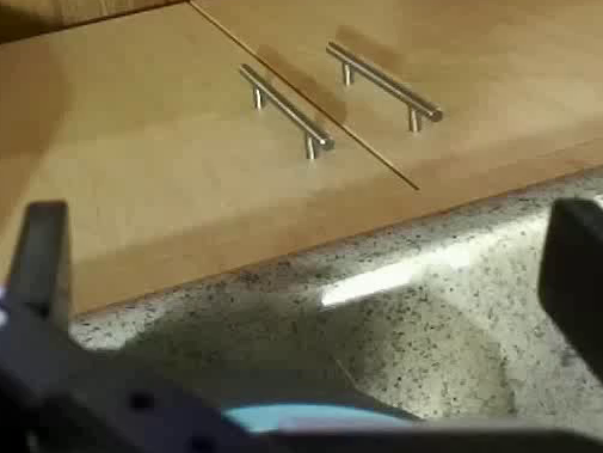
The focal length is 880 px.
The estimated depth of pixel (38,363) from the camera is 10.5 cm.
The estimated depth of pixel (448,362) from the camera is 57.2 cm.
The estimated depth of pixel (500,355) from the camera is 58.2 cm.
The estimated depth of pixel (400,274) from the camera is 53.1 cm.
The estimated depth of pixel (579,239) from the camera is 16.0 cm.
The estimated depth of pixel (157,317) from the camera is 50.0 cm.
